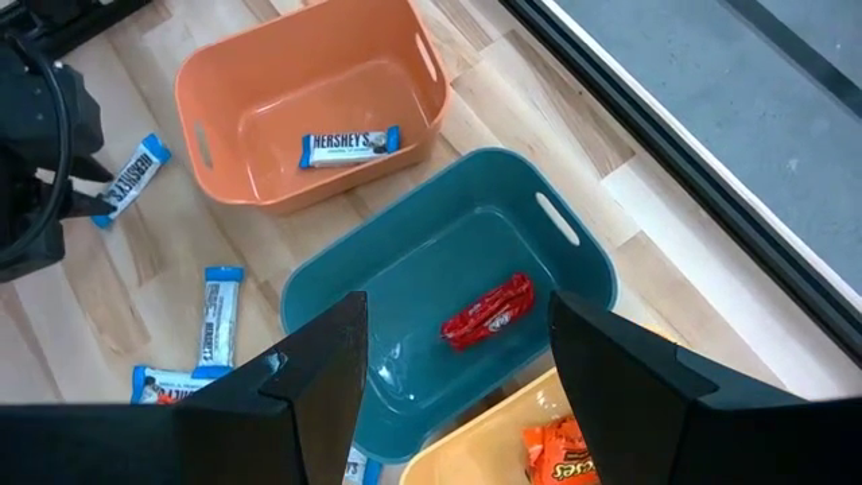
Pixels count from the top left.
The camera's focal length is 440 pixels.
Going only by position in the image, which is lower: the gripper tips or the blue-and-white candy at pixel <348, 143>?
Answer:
In the image, the gripper tips appear lower than the blue-and-white candy at pixel <348, 143>.
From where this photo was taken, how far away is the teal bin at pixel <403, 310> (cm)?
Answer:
I'd say 36.3 centimetres.
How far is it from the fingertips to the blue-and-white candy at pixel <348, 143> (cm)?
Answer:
Roughly 31.7 centimetres.
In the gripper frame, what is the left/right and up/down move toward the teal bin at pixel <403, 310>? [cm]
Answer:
To line the gripper up with the teal bin at pixel <403, 310> in its own frame, it should move 3.3 centimetres to the left and 12.6 centimetres down.
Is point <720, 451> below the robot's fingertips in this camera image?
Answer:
Yes.
